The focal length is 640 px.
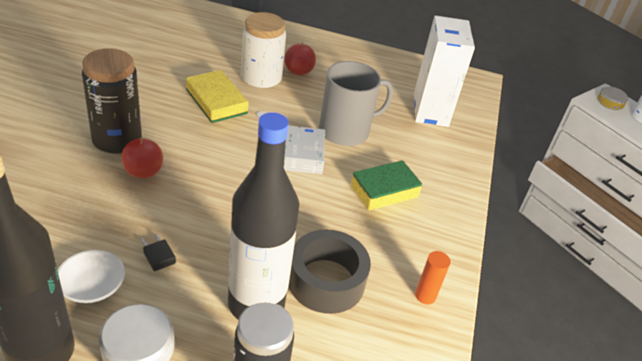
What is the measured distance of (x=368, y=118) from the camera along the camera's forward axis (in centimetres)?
108.9

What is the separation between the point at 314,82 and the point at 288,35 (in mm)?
174

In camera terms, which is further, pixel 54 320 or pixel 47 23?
pixel 47 23

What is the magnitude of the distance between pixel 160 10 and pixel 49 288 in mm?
857

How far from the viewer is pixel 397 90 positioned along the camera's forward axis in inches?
49.47

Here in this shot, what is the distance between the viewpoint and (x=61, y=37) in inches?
49.10

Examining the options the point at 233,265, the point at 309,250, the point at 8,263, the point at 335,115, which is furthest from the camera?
the point at 335,115

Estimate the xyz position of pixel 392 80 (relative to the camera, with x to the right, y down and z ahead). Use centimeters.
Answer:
(14.2, -20.0, 128.1)

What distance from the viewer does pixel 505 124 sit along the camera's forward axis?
2751 mm

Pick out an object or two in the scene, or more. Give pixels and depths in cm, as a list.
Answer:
- sponge (216, 96): 112.4 cm
- mug (351, 106): 105.4 cm
- bottle (263, 223): 69.4 cm
- box (443, 70): 110.9 cm

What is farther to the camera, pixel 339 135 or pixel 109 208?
pixel 339 135

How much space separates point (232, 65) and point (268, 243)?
0.621 m

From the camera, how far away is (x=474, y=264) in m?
0.944

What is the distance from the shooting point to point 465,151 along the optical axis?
3.743 feet

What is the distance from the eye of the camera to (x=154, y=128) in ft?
3.547

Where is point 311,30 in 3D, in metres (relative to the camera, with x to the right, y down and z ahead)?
(-0.021, -0.325, 1.386)

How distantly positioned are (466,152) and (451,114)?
3.19 inches

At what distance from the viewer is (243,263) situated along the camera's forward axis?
0.744 meters
